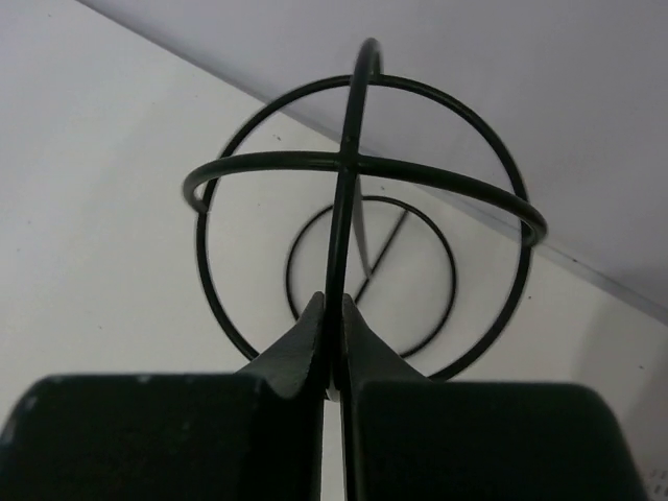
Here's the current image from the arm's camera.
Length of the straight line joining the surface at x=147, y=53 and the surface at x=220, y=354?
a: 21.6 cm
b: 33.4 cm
b: 33.4 cm

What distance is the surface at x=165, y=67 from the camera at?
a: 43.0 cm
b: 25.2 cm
a: 43.0 cm

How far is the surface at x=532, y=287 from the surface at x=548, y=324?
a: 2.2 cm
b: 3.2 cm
b: 3.2 cm

